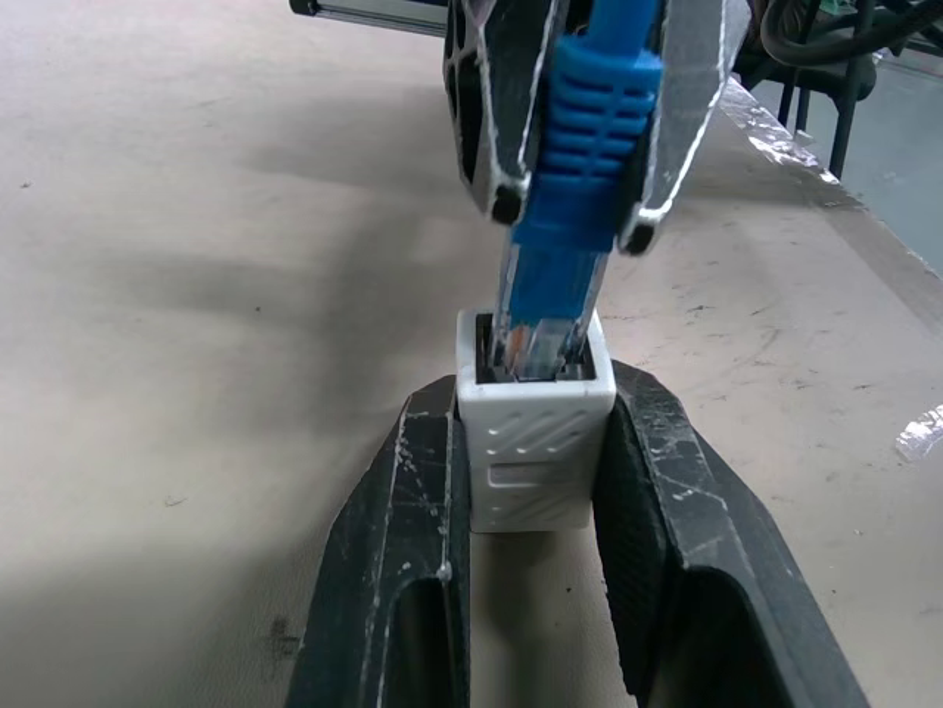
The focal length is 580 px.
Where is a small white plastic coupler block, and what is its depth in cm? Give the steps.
Pixel: (535, 434)
Endpoints: (463, 421), (606, 421)
Size in pixels = 606 − 463 = 143 px
Actual size ≈ 1.9 cm
Distance = focal length × actual size / size in pixels = 580 × 1.9 / 143 = 7.7 cm
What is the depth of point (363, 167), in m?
0.159
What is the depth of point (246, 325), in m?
0.114
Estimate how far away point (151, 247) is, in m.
0.126
